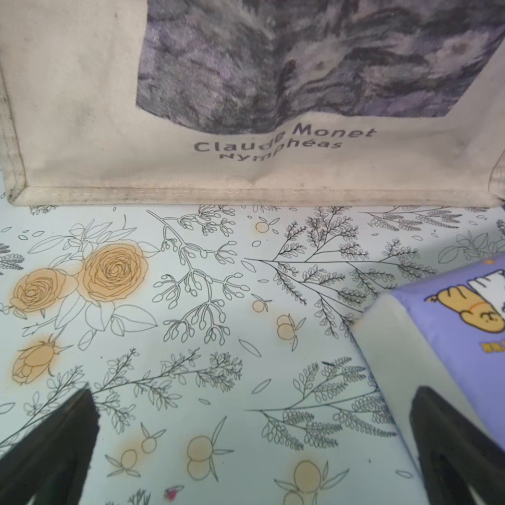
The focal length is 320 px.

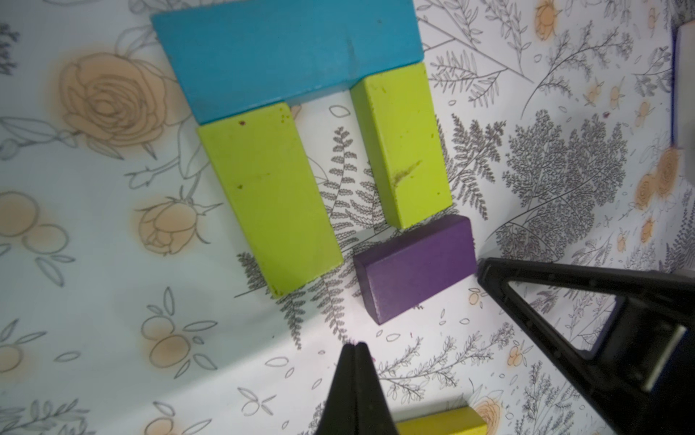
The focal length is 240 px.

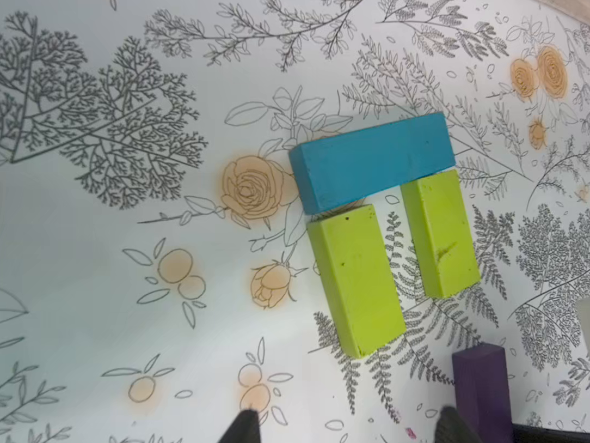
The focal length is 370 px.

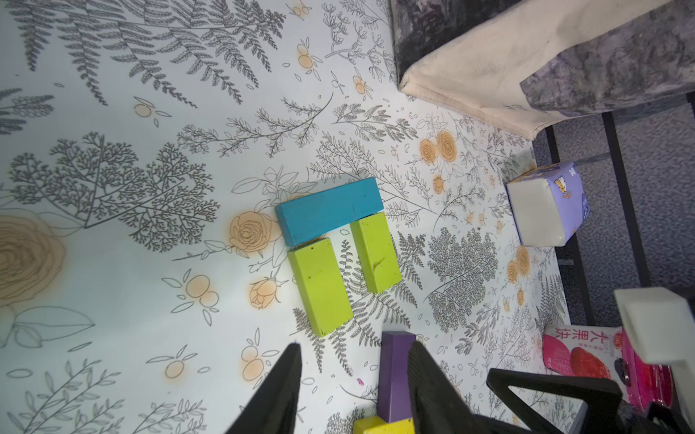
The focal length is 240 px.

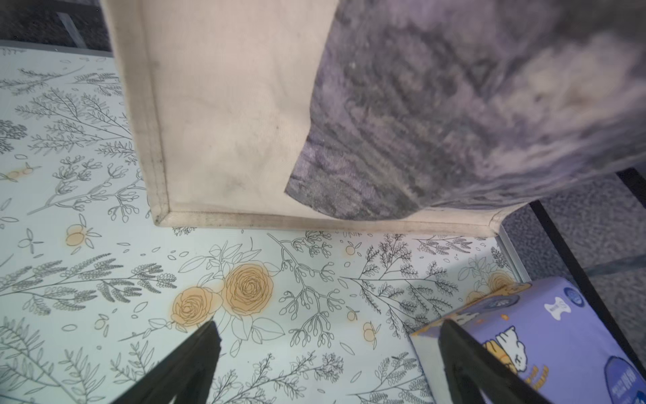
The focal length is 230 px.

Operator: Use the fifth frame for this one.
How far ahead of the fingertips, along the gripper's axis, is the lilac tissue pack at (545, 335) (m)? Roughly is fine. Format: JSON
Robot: {"estimate_m": 0.04}
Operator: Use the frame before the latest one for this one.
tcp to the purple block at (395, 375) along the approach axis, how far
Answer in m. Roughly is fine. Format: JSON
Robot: {"estimate_m": 0.06}
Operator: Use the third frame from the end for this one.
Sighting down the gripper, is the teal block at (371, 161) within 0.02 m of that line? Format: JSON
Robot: {"estimate": false}
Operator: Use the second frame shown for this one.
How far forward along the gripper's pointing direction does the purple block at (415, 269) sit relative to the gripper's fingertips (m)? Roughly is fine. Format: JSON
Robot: {"estimate_m": 0.03}
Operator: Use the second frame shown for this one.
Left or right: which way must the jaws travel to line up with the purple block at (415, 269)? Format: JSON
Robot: {"estimate": "right"}
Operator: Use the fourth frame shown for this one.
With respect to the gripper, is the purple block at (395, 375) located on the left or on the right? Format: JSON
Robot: {"estimate": "right"}
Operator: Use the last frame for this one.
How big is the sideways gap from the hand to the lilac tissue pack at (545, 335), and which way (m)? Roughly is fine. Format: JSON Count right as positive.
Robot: {"right_m": 0.15}
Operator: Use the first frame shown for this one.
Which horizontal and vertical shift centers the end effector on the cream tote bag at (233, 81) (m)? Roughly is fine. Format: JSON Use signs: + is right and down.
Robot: {"right_m": -0.01, "down_m": -0.08}
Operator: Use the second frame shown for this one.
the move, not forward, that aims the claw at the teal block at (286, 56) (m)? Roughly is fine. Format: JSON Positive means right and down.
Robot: {"right_m": -0.02, "down_m": -0.10}
